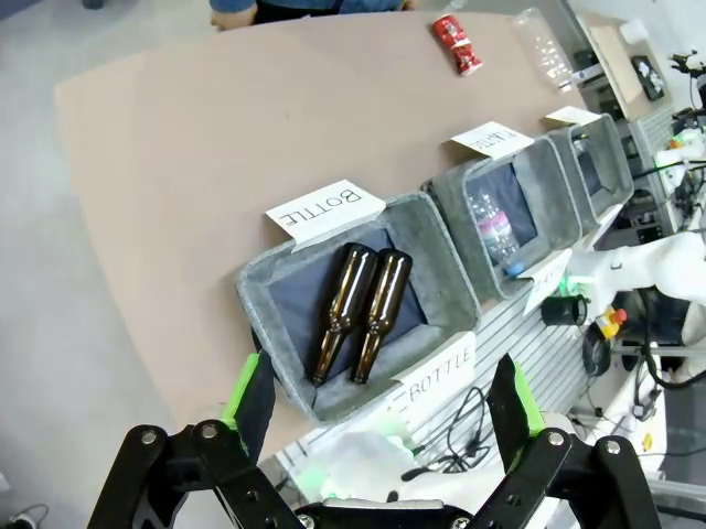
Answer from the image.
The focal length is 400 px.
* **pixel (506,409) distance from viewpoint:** 4.6 inches
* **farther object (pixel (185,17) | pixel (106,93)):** pixel (185,17)
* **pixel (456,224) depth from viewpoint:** 23.7 inches
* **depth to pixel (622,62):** 54.0 inches
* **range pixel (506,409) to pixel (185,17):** 66.8 inches
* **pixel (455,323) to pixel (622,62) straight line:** 68.3 inches
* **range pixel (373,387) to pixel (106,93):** 21.5 inches
